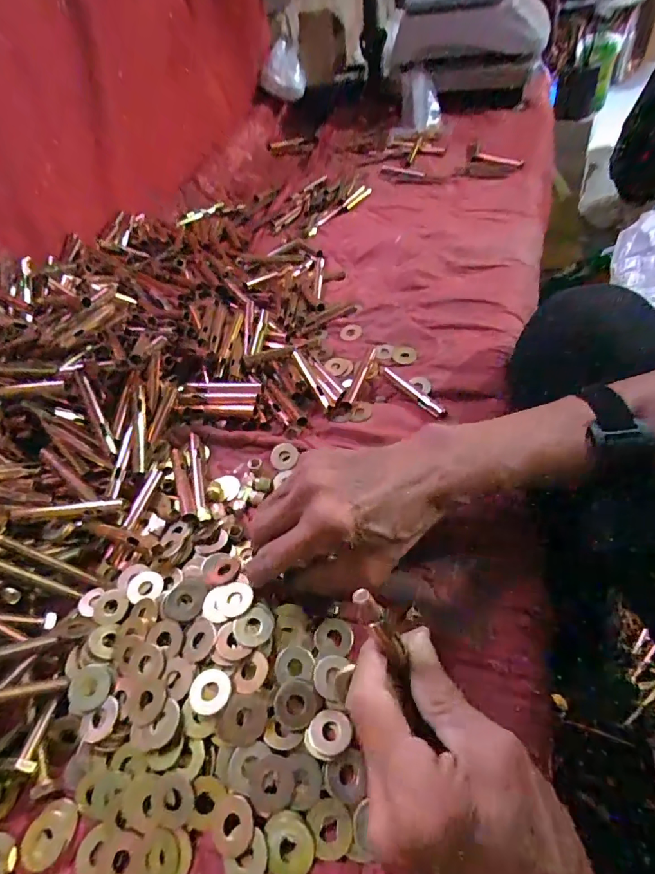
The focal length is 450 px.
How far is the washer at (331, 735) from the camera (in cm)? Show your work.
Edge pixels: (328, 708), (328, 760)
True size ≈ 2.9 cm
Size in pixels = 760 − 708 = 52 px
Distance = focal length × true size ÷ size in pixels = 450 × 2.9 ÷ 52 = 25.1 cm
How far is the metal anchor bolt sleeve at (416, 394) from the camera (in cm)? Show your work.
Edge pixels: (381, 366), (444, 418)
True size ≈ 7.8 cm
Size in pixels = √((444 − 381)² + (418 − 366)²) = 82 px
Distance = focal length × true size ÷ size in pixels = 450 × 7.8 ÷ 82 = 42.8 cm
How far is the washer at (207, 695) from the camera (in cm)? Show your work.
Edge pixels: (209, 668), (209, 717)
True size ≈ 2.9 cm
Size in pixels = 717 − 668 = 49 px
Distance = focal length × true size ÷ size in pixels = 450 × 2.9 ÷ 49 = 26.6 cm
